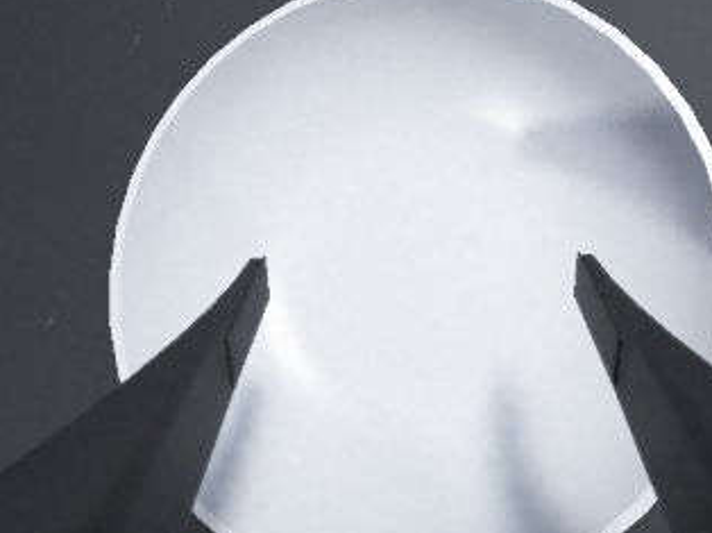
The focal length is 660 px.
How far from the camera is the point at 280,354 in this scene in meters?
0.227

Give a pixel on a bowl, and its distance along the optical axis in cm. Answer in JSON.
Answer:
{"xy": [425, 264], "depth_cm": 22.3}

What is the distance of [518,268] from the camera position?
21.4 cm

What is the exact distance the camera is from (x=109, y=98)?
0.272 m

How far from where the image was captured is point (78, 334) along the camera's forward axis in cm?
25.9

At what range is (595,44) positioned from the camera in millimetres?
181

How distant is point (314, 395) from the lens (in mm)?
222

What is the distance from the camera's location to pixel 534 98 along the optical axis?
0.679 feet

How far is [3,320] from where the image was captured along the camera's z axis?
0.269 metres
